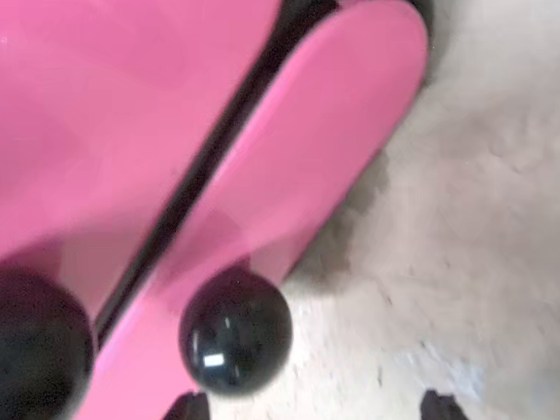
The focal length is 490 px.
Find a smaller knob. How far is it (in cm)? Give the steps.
Pixel: (236, 324)
Edges: (186, 310), (285, 359)
Size in the image = sqrt((285 - 186)^2 + (359 - 310)^2) = 110 px
Physical size: about 2.7 cm
Depth = focal length * physical size / size in the image = 490 * 2.7 / 110 = 12.0 cm
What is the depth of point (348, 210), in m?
0.160
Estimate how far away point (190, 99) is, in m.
0.091
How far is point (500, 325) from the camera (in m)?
0.128
